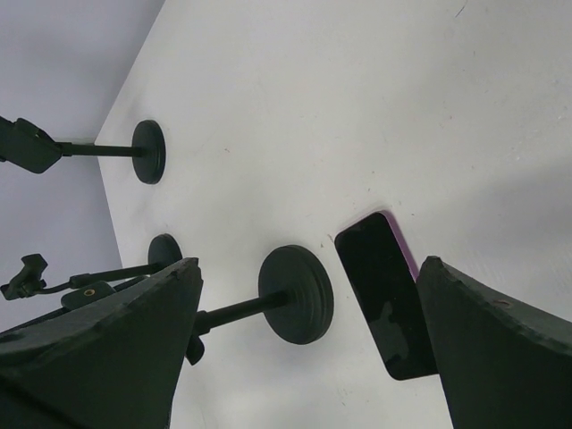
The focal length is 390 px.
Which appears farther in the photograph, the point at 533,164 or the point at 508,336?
the point at 533,164

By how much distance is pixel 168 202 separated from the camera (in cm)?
67.6

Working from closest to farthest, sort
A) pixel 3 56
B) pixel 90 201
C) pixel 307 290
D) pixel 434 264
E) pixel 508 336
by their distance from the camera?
1. pixel 508 336
2. pixel 434 264
3. pixel 307 290
4. pixel 3 56
5. pixel 90 201

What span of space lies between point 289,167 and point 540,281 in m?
0.27

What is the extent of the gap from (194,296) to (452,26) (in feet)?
0.92

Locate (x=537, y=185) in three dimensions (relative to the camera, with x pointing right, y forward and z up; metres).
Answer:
(0.171, 0.248, 0.020)

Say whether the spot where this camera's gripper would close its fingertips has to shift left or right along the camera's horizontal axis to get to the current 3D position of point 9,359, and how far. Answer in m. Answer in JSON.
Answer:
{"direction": "left", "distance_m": 0.048}

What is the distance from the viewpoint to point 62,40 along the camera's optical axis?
0.68 meters

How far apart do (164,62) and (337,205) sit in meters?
0.43

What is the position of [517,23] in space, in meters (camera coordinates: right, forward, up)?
(0.159, 0.251, 0.131)

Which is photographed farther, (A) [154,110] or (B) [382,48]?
(A) [154,110]

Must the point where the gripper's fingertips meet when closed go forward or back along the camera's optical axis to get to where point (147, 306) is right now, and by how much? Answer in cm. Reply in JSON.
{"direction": "back", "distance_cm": 5.0}

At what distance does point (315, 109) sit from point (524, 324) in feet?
1.13

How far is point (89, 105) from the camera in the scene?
2.738 ft

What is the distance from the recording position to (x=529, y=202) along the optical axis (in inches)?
9.98

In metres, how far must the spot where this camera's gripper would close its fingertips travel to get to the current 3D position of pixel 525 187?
0.19

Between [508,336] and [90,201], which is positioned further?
[90,201]

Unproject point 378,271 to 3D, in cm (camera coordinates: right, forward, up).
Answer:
(8.4, 34.4, -5.1)

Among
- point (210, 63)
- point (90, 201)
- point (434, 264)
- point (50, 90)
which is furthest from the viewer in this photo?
point (90, 201)

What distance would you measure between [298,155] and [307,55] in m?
0.10

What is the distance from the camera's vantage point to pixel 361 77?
353 millimetres

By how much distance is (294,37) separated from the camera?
1.363 ft

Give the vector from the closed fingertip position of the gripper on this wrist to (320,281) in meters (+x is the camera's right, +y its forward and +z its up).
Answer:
(0.026, 0.251, -0.050)

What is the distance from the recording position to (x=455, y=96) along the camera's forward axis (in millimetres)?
287

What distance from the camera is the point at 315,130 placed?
1.318 ft

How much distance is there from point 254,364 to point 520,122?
428 millimetres

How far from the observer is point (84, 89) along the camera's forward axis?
2.604 ft
